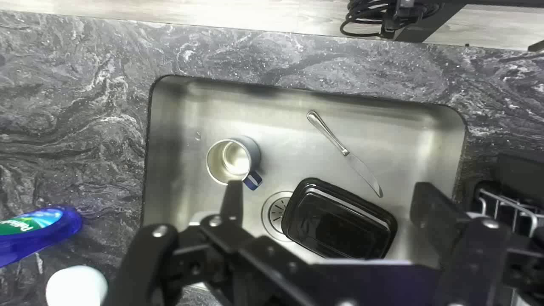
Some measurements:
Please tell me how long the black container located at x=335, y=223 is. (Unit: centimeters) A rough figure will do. 22 centimeters
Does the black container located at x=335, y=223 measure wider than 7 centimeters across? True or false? True
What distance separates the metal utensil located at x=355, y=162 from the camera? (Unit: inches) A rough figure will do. 25 inches
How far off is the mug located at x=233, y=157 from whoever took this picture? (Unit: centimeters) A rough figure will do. 69 centimeters
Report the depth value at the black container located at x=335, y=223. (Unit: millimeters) 634 millimeters
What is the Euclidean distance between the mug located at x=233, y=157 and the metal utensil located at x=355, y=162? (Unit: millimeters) 264 millimeters
